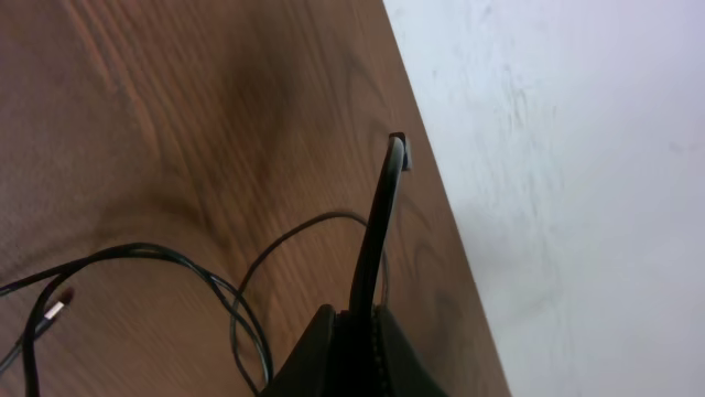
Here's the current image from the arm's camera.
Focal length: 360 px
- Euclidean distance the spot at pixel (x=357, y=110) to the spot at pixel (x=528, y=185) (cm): 26.4
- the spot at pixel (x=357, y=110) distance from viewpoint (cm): 45.2
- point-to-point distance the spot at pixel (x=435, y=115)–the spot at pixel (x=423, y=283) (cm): 26.2
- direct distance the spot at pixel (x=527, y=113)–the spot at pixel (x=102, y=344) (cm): 49.9
